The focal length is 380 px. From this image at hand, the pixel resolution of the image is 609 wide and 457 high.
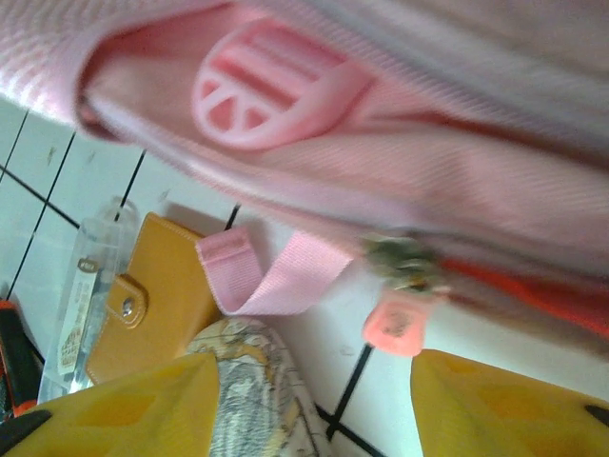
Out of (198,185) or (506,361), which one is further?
(198,185)

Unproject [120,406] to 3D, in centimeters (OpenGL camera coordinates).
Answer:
(-3.5, -3.3, -7.1)

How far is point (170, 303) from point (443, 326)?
5.33 inches

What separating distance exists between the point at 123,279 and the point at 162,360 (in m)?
0.060

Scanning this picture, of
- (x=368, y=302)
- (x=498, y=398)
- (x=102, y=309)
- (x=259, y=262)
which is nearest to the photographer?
(x=498, y=398)

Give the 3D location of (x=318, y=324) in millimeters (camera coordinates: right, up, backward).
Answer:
(6, -42, -173)

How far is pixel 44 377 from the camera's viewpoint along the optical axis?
249 millimetres

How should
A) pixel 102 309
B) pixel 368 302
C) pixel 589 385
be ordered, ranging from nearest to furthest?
1. pixel 589 385
2. pixel 368 302
3. pixel 102 309

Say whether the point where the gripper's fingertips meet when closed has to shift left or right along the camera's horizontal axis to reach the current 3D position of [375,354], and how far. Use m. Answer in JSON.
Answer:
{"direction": "right", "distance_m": 0.028}

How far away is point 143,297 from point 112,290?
30 mm

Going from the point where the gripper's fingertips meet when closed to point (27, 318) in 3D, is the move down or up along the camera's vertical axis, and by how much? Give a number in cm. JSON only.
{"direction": "down", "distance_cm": 3.4}

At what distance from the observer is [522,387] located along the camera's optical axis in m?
0.070

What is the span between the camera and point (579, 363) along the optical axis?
0.124 metres

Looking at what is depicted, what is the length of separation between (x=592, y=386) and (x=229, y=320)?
0.443 feet

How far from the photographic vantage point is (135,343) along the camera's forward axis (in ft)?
0.671

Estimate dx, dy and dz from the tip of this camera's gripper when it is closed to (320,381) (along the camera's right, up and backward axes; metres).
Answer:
(0.005, -0.032, -0.074)

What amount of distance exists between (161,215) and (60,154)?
153mm

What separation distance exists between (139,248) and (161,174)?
5.4 centimetres

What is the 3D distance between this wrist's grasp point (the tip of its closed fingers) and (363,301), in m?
0.075

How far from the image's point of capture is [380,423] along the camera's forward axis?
0.152 meters

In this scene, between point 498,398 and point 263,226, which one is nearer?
point 498,398

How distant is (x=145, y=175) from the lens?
0.841 feet

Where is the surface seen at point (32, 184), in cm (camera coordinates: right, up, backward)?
(-24.4, 4.3, -33.5)

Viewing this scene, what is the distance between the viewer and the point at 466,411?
6.2 cm

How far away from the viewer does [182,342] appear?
0.188 m

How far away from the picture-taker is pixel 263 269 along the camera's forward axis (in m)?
0.193

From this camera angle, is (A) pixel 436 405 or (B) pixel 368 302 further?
(B) pixel 368 302
